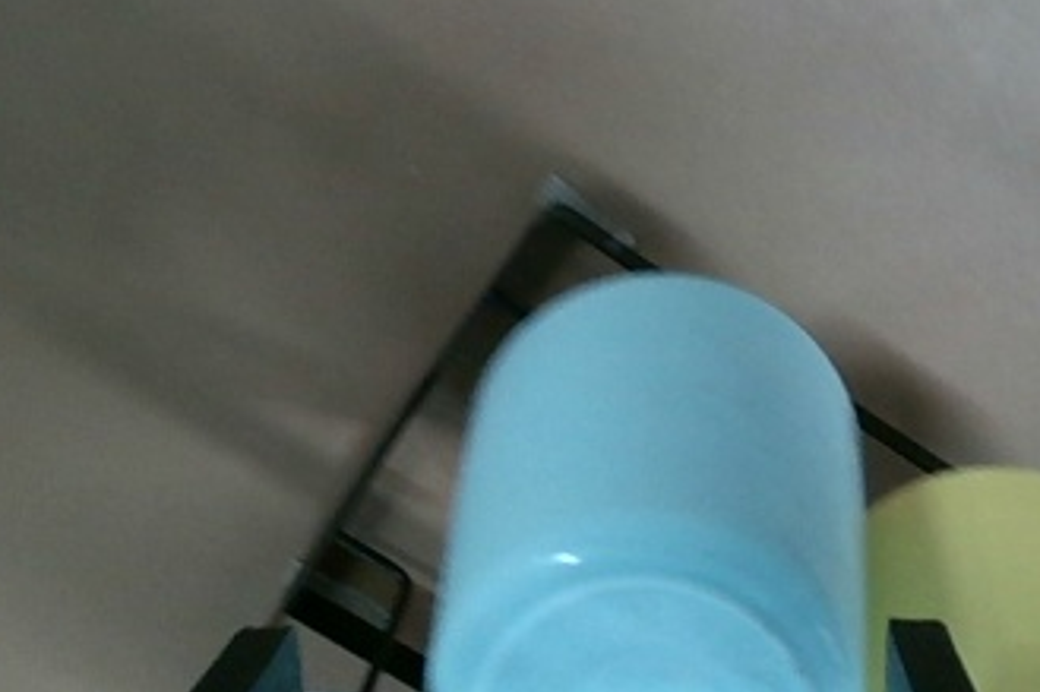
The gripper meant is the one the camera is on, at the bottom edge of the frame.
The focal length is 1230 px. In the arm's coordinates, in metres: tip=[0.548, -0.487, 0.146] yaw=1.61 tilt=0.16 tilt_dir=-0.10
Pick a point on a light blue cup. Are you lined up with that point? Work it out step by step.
Light blue cup: pixel (649, 605)
Where the gripper would land: (597, 659)
Offset right in the image: about 0.007 m
Offset up in the image: about 0.008 m
Image right, in the arm's axes = (cos(yaw), sin(yaw)) = (cos(1.61), sin(1.61)) = (-0.039, 0.999)
Image up, in the arm's axes = (-sin(yaw), cos(yaw)) = (-0.999, -0.039)
Move = offset right * image right + offset up * image up = 0.007 * (-0.039, 0.999) + 0.008 * (-0.999, -0.039) = (-0.008, 0.007) m
Goal = tip + move = (0.548, -0.487) + (-0.008, 0.007) = (0.540, -0.480) m
Length of the move = sqrt((-0.008)^2 + 0.007^2) = 0.011 m
Lined up (within 0.02 m)? 0.011 < 0.02, so yes
